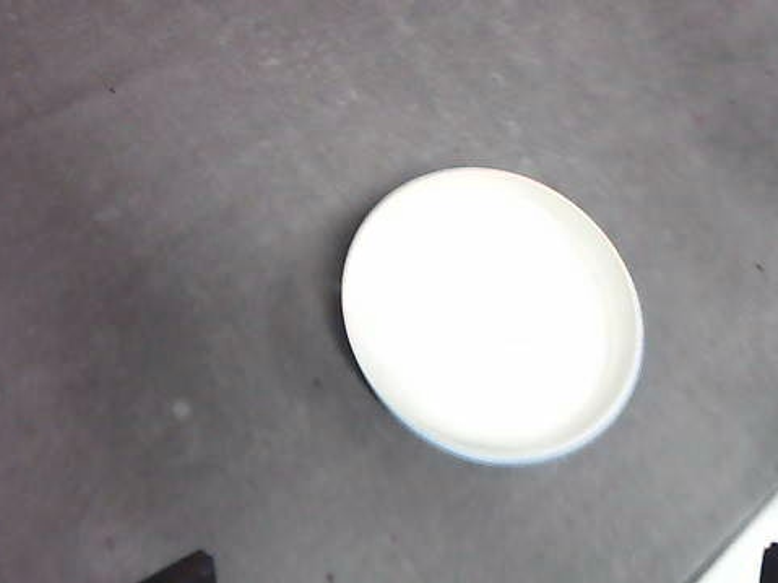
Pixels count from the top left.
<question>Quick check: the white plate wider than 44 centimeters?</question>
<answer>No</answer>
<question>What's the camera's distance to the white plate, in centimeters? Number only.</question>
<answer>50.5</answer>
